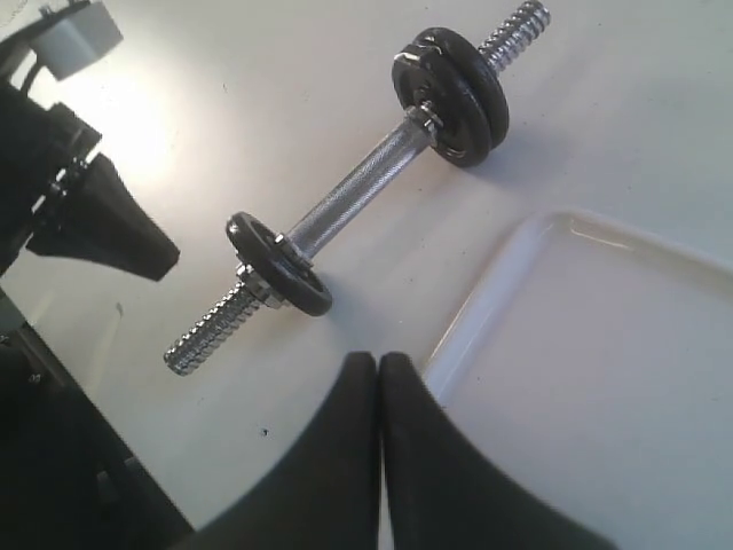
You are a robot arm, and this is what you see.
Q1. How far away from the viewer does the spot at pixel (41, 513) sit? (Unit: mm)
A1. 424 millimeters.

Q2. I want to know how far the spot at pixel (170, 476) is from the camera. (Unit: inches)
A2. 15.9 inches.

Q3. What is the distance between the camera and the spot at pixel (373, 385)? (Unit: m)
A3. 0.100 meters.

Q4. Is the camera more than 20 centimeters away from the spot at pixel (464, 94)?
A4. Yes.

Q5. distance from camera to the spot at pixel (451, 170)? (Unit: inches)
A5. 16.8 inches.

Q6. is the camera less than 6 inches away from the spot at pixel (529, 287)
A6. No.

